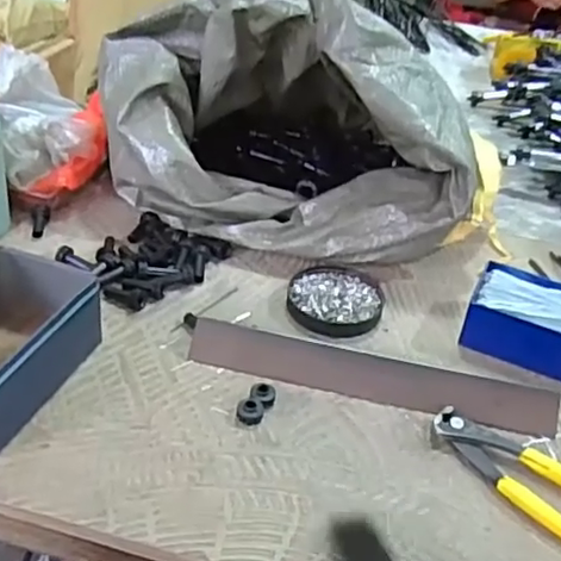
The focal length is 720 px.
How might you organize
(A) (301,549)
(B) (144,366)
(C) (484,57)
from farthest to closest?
(C) (484,57)
(B) (144,366)
(A) (301,549)

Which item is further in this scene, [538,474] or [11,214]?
[11,214]

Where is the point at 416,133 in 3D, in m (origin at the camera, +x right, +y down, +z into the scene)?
(0.120, -0.130, 0.632)

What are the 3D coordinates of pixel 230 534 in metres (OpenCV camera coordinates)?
(-0.031, 0.157, 0.447)

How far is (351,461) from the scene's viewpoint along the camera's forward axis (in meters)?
0.503

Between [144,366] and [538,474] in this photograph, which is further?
[144,366]

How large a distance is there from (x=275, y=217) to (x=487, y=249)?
0.237m

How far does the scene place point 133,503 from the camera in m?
0.458

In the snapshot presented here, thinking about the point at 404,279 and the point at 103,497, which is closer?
the point at 103,497

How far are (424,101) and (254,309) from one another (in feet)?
0.801

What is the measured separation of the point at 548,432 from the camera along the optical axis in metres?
0.543

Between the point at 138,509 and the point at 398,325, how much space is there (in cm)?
28.7

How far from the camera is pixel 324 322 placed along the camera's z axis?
623 mm

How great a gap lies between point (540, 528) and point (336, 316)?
23.6cm

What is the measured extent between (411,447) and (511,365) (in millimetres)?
143

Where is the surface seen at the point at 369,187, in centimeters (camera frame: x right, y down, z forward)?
(8.5, -8.9, 68.1)

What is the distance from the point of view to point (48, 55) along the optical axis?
0.854 meters

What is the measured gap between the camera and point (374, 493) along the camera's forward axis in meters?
0.482

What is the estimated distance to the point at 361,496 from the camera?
47.9cm

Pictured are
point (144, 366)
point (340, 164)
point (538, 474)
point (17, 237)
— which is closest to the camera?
point (538, 474)

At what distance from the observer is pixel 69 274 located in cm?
58.8

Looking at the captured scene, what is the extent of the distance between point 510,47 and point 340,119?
50.9 centimetres

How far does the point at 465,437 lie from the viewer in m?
0.518
